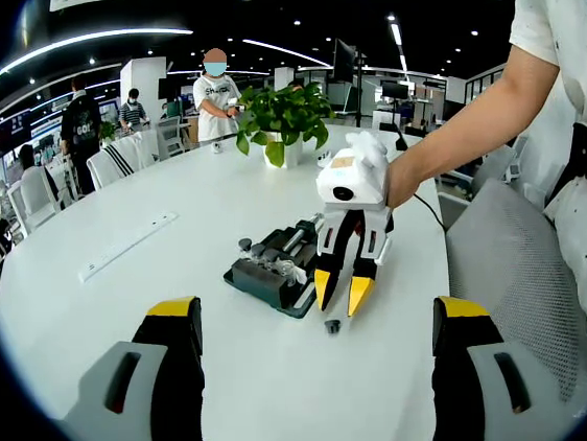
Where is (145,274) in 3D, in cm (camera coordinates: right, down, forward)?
(-26.9, 10.4, 32.4)

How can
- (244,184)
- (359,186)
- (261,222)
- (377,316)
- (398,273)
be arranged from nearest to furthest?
(359,186)
(377,316)
(398,273)
(261,222)
(244,184)

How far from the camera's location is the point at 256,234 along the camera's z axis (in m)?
0.45

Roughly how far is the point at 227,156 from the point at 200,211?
55.5 centimetres

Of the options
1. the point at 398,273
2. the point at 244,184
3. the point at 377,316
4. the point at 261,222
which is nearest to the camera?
the point at 377,316

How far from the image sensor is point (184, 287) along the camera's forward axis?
310 millimetres

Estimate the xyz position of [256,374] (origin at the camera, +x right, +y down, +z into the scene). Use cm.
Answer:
(-4.4, 17.6, 20.1)

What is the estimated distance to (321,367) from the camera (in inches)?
8.25

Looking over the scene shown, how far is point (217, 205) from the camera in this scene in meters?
0.56

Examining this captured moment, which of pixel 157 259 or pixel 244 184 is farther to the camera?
pixel 244 184

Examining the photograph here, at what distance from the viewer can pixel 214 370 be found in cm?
19.9

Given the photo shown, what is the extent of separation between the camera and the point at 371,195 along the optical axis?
21.5cm

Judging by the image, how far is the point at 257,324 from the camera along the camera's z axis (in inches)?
10.37

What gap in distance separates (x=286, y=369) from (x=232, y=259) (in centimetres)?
22.0

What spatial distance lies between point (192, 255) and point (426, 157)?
427mm

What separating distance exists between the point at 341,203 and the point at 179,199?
53.0 centimetres

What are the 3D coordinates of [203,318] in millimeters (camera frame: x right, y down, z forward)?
(-126, 138, 265)

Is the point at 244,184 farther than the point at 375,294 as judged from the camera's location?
Yes

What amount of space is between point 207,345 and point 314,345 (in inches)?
5.27

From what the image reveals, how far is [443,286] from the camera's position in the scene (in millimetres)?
293

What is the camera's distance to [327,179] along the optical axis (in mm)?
224

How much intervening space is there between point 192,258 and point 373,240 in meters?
0.31
